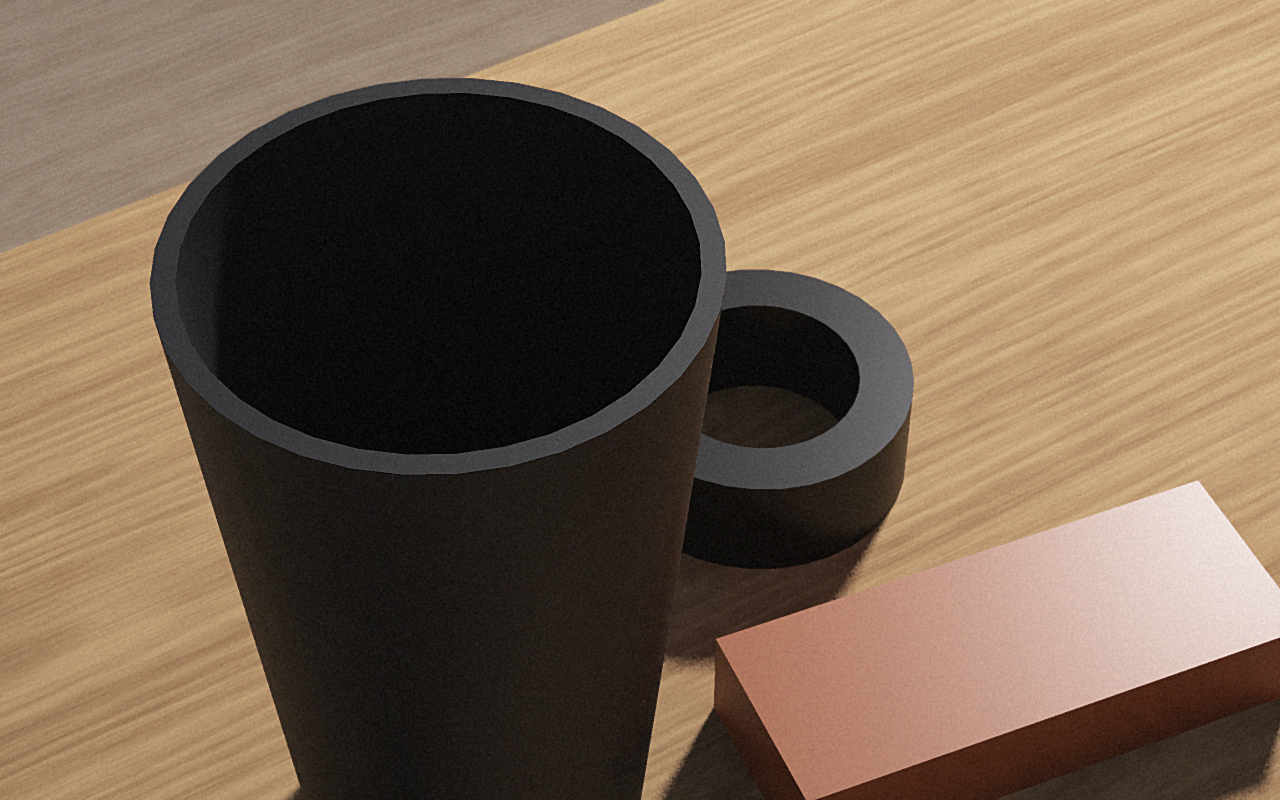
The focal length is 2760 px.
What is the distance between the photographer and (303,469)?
308 mm

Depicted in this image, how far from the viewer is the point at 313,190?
0.351 metres

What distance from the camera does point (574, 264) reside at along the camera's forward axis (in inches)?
14.21

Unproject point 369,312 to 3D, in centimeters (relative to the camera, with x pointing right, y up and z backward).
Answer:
(-3.6, 1.2, -36.8)

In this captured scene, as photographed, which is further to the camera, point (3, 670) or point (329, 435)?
point (3, 670)

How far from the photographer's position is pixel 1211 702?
0.413 meters

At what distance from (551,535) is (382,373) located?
2.60 inches

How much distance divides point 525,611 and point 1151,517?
13.4cm

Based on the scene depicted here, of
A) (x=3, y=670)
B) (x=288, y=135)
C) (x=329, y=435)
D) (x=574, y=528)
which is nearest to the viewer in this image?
(x=574, y=528)

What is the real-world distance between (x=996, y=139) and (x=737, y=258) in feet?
0.192

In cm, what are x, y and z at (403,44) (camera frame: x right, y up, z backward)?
(-15.7, 23.5, -182.5)

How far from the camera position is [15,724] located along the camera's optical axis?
1.367 ft

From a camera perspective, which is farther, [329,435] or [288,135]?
[329,435]

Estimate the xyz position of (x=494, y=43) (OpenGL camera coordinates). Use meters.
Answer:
(-0.096, 0.236, -1.826)

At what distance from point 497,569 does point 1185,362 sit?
0.188 metres

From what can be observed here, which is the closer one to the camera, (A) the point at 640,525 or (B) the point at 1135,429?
(A) the point at 640,525

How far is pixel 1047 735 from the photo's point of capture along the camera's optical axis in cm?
40.1

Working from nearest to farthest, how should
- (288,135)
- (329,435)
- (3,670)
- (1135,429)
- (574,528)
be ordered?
1. (574,528)
2. (288,135)
3. (329,435)
4. (3,670)
5. (1135,429)

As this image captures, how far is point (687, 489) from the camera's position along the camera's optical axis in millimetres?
342

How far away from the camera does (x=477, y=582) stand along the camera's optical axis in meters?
0.321

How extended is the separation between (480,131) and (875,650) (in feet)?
0.344

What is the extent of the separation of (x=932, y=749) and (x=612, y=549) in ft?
0.282

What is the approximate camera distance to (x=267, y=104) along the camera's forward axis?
178.3 centimetres
